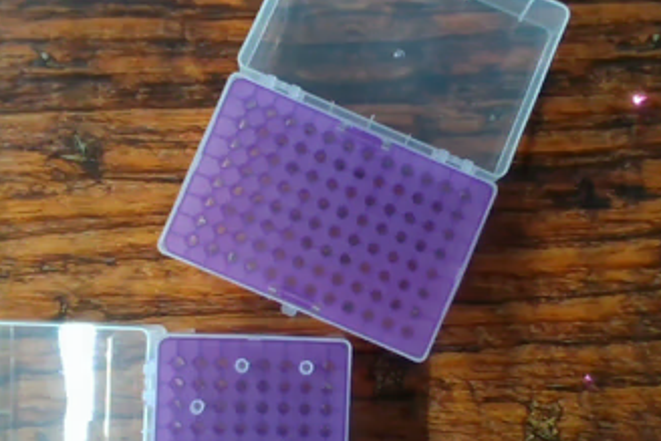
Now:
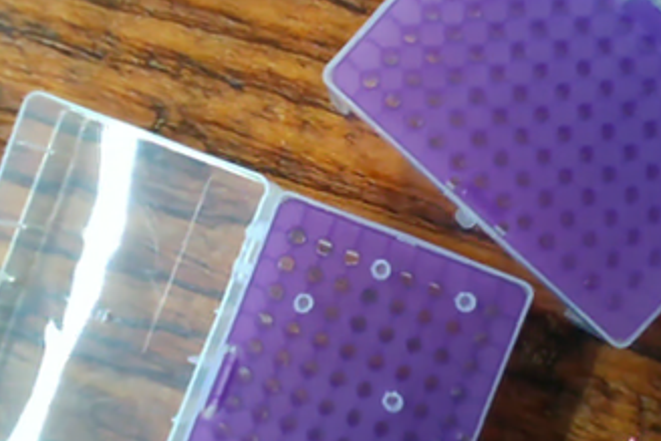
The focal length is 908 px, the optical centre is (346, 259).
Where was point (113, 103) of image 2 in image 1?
[27, 306]
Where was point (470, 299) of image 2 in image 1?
[309, 364]
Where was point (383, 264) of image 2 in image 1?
[242, 361]
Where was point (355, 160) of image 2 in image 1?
[212, 285]
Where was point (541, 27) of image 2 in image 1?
[293, 166]
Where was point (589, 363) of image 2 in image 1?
[426, 370]
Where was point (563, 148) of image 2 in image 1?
[336, 241]
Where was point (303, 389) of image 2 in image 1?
out of view
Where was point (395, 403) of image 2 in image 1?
out of view
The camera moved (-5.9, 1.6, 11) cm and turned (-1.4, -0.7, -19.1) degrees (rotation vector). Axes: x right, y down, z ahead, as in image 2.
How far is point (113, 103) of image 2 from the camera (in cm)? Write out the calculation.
Same point in image 1: (27, 306)
Lens distortion: small
With the camera's turn undone = (27, 306) rotated by (1.4, 0.7, 19.1) degrees = (45, 179)
Disparity in y = 179 - 103 = 76 px
Pixels from centre = 179 - 259 = -80 px
Depth = (focal length * move down - pixels from centre * move ahead) / disparity = (908 * 1.6 - (-80) * 11) / 76 = (1452.8 - (-880)) / 76 = 2332.8 / 76 = 30.7 cm
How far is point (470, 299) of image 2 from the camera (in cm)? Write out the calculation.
Same point in image 1: (309, 364)
Lens distortion: small
With the camera's turn undone = (309, 364) rotated by (1.4, 0.7, 19.1) degrees = (291, 326)
Disparity in x = 291 - 470 = -179 px
Pixels from centre = 291 - 346 = -55 px
Depth = (focal length * move right - pixels from centre * move ahead) / disparity = (908 * (-5.9) - (-55) * 11) / (-179) = (-5357.2 - (-605)) / (-179) = -4752.2 / (-179) = 26.5 cm
